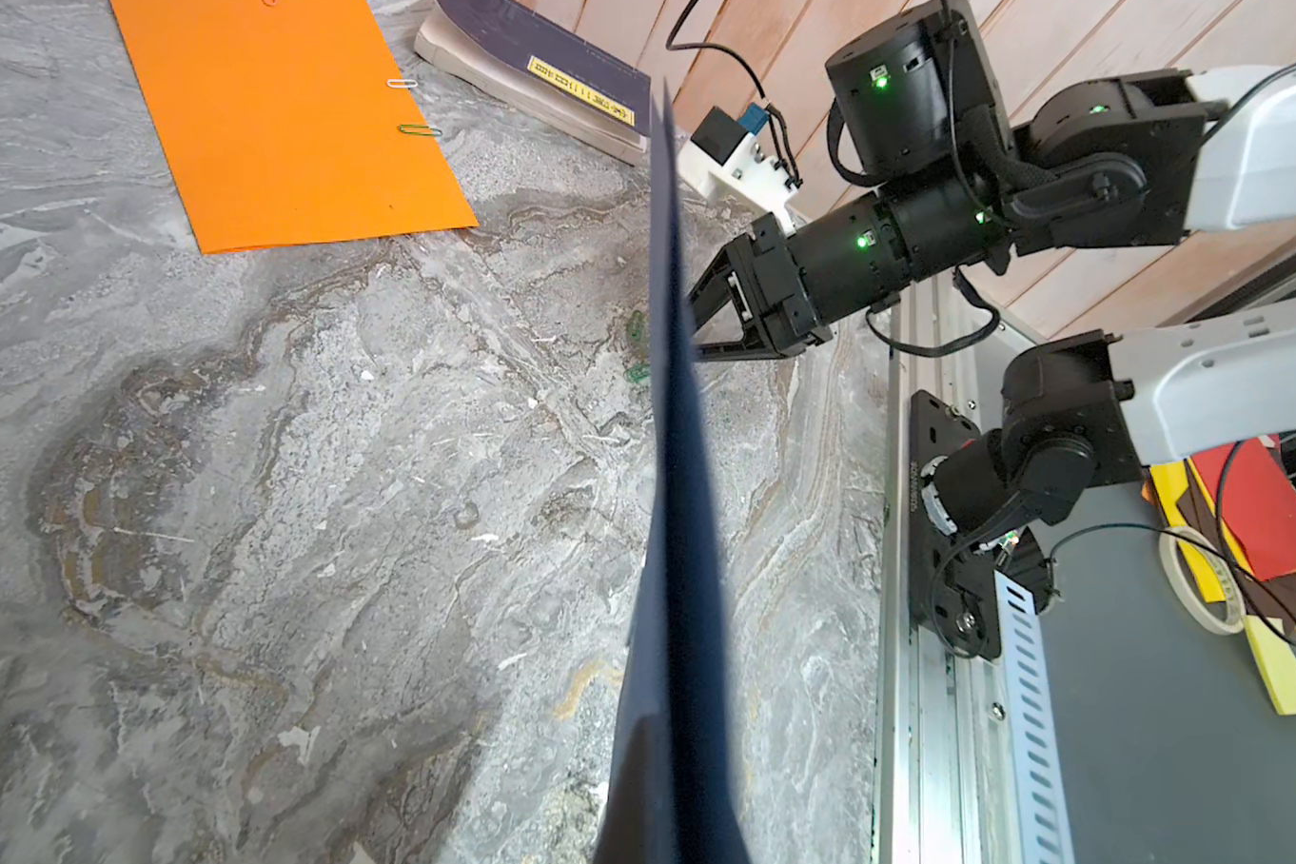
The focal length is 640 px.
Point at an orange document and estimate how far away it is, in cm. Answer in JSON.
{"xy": [263, 68], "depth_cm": 39.1}
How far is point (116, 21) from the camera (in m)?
0.360
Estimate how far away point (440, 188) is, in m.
0.407
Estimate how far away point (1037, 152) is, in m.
0.309
